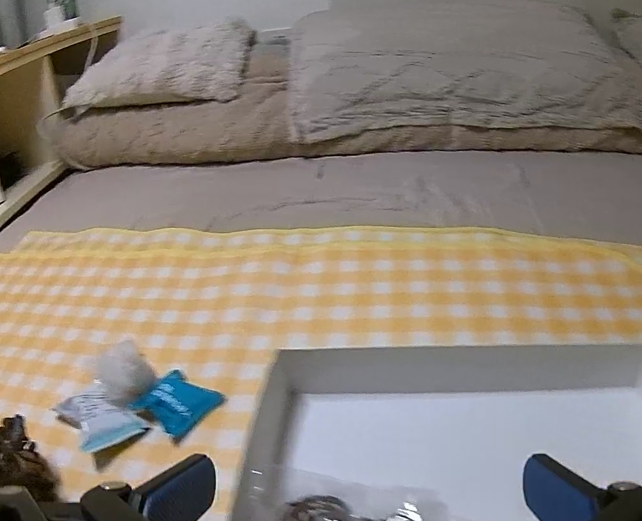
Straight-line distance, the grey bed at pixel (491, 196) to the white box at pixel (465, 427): 16 inches.
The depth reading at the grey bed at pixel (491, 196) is 26 inches.
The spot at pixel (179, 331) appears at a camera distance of 20 inches.
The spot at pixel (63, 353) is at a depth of 19 inches.
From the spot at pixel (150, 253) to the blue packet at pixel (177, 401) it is 11 inches.
